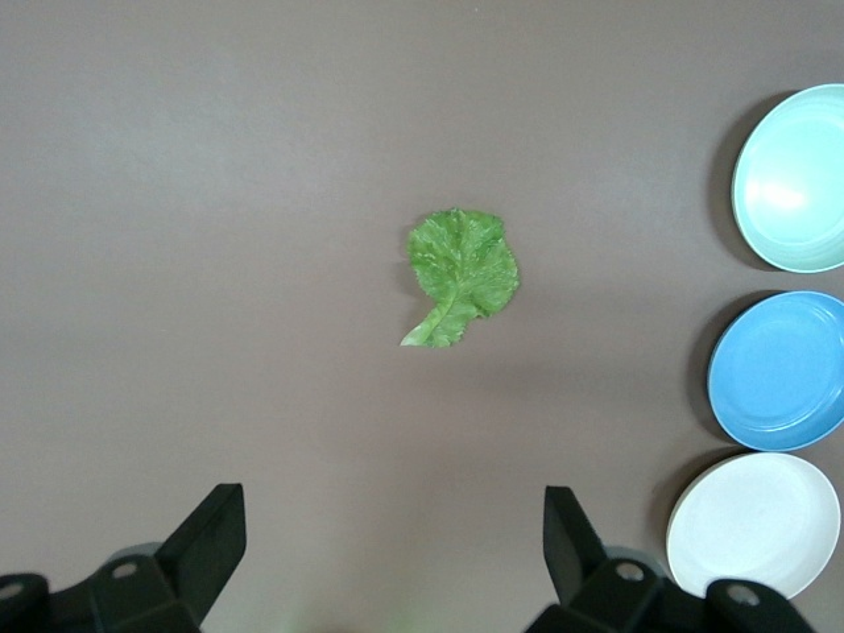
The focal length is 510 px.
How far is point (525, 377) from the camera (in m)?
0.597
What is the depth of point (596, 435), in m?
0.619
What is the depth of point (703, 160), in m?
0.561
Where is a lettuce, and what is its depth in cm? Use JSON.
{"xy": [460, 276], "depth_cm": 54.7}
